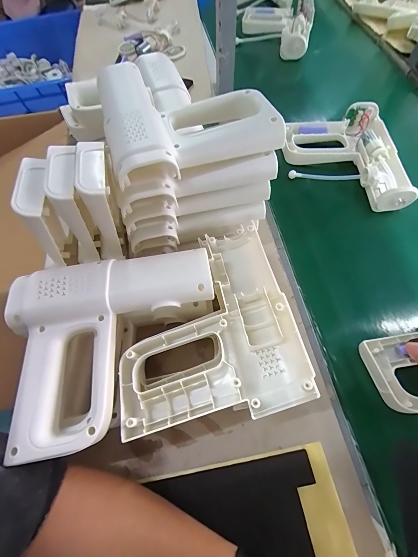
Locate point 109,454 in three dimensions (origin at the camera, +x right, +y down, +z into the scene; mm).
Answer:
(-114, 202, 310)

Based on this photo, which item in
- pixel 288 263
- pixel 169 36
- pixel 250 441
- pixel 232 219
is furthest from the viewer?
pixel 169 36

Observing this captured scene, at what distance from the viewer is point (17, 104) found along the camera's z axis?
0.799 metres

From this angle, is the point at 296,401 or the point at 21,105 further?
the point at 21,105

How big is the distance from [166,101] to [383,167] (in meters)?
0.375

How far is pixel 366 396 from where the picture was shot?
0.331 m

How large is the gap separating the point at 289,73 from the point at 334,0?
38.1 cm

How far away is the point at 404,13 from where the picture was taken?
639mm

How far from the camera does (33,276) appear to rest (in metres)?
0.280

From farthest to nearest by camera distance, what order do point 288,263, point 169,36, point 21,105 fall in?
point 21,105 > point 169,36 > point 288,263

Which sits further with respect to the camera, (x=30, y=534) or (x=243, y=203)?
(x=243, y=203)

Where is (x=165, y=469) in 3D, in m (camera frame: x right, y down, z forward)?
(-0.048, 0.213, 0.302)

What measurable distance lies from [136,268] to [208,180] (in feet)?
0.414

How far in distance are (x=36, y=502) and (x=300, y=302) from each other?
1.114 ft

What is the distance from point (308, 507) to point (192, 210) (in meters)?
0.339

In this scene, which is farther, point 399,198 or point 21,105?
point 21,105

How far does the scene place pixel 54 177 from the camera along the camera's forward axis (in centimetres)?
25.7

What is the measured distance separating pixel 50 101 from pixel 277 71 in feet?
2.161

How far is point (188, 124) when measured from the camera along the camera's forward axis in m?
0.318

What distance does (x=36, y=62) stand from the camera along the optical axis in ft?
2.949

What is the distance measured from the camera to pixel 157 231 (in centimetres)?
33.5

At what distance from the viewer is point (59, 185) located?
25.1 cm

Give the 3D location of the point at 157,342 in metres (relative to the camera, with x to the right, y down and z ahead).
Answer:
(-0.055, 0.067, 0.285)
